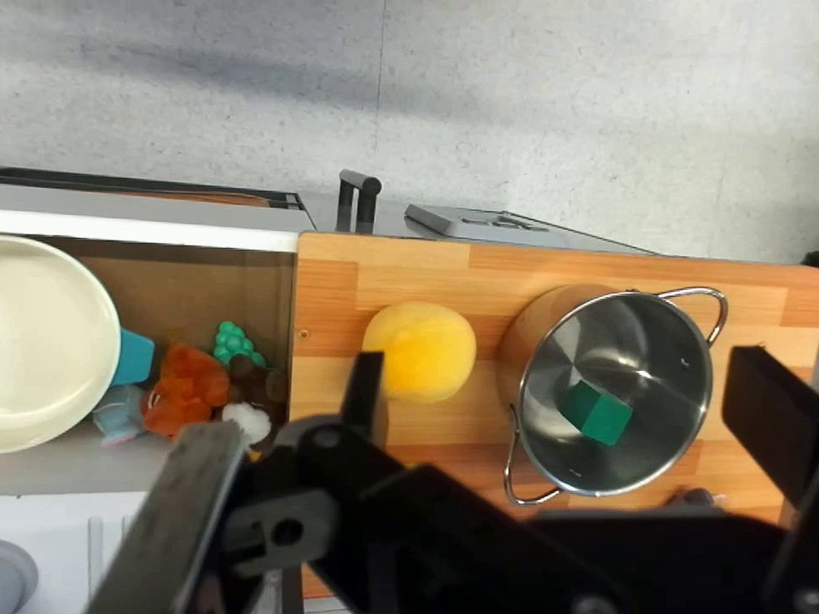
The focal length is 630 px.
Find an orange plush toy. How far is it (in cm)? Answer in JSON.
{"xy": [194, 382], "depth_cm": 41.4}
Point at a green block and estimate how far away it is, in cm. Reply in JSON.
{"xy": [588, 406], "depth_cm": 41.2}
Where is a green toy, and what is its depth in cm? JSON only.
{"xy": [232, 342], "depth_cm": 44.7}
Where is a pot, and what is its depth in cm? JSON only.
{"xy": [595, 335], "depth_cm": 43.0}
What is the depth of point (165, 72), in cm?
82.0
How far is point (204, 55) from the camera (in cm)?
82.6
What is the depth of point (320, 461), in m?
0.107
